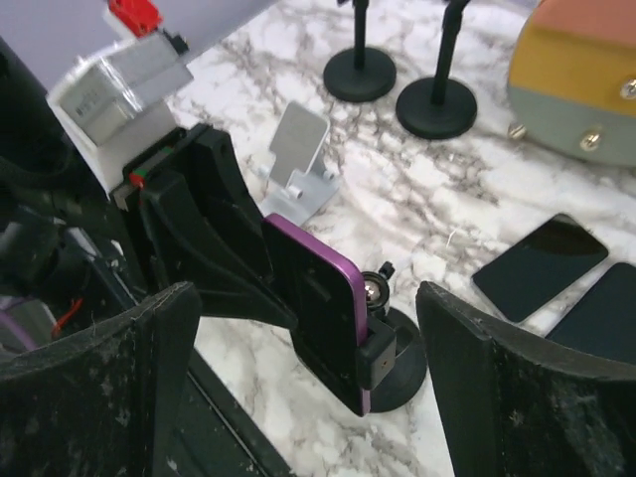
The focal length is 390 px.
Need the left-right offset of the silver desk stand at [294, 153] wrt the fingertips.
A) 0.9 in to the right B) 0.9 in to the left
B
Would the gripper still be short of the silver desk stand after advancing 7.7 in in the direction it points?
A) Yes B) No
A
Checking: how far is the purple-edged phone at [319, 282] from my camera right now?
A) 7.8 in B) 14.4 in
A
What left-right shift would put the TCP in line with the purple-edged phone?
0.2 in to the right.
